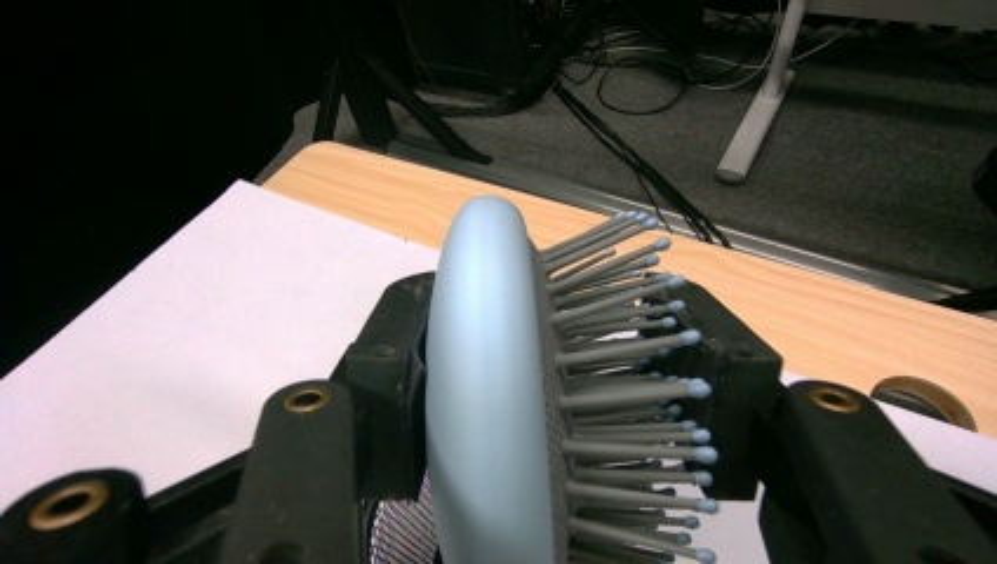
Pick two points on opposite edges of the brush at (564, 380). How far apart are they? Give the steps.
Real span ≈ 4.1 cm
Endpoints: (429, 380), (706, 380)
Span in pixels = 706 - 429 = 277 px
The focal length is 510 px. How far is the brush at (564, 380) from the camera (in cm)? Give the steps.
Depth = focal length · real span / span in pixels = 510 · 4.1 / 277 = 7.5 cm
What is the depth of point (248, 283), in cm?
39.3
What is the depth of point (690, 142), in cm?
140.5
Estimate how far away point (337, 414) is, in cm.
6.5
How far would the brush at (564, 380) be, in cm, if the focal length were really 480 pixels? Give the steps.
Depth = focal length · real span / span in pixels = 480 · 4.1 / 277 = 7.1 cm
